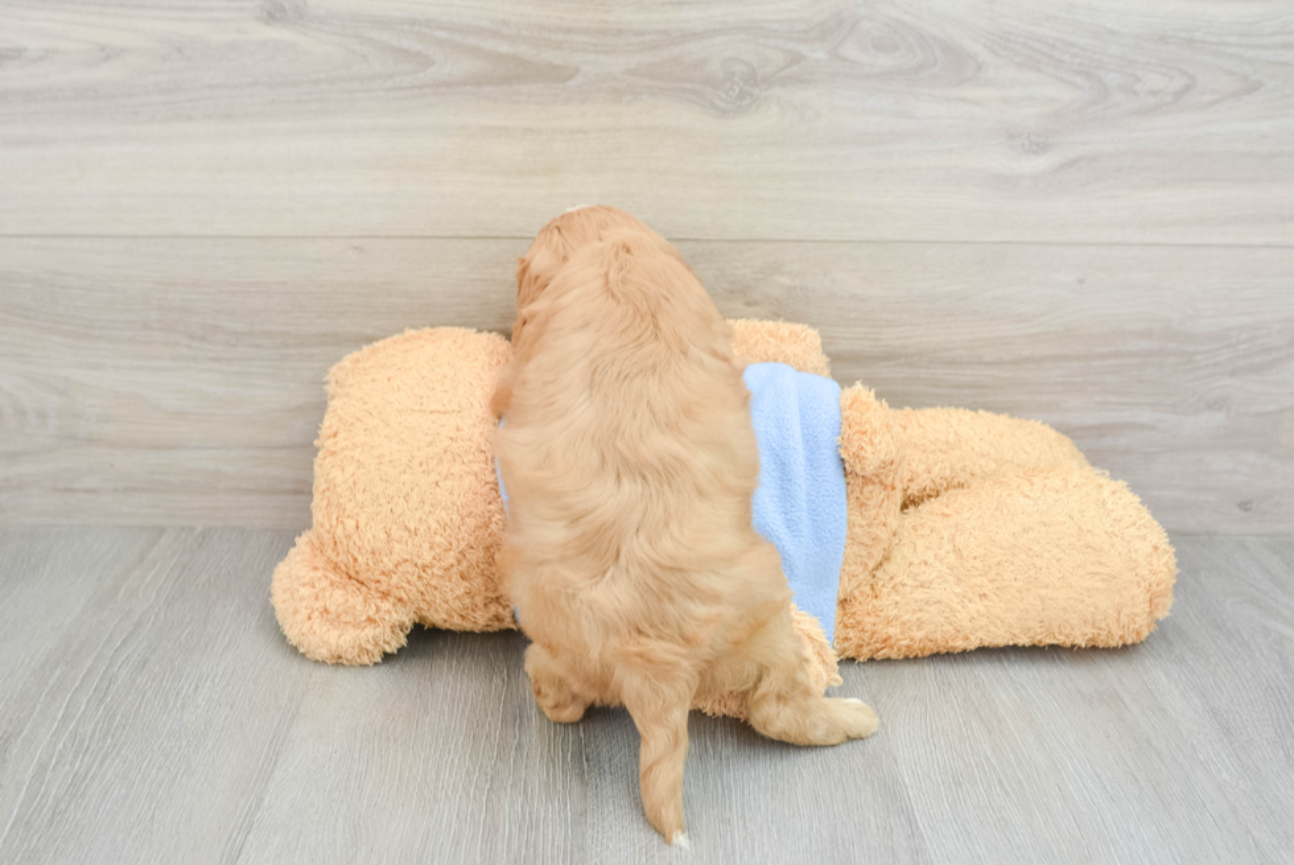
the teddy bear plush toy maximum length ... 454 mm
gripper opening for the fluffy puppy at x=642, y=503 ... 117 mm
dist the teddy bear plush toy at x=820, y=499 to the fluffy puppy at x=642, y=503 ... 120 mm
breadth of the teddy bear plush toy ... 208 mm
